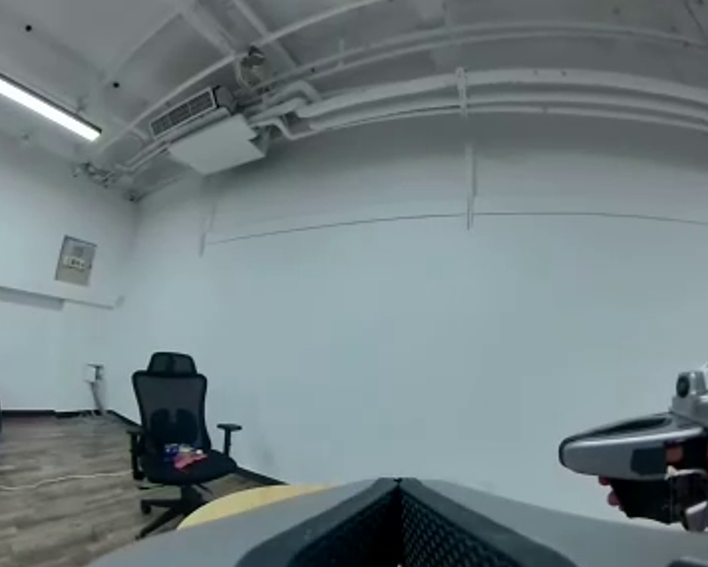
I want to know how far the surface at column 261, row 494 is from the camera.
Looks like 72.3 cm.
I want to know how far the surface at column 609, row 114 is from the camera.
Looks like 143.9 cm.
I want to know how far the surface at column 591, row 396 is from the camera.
Looks like 137.3 cm.
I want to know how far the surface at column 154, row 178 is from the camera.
Looks like 377.6 cm.
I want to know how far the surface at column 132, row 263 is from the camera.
Looks like 380.5 cm.
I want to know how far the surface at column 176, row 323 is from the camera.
Looks like 305.5 cm.
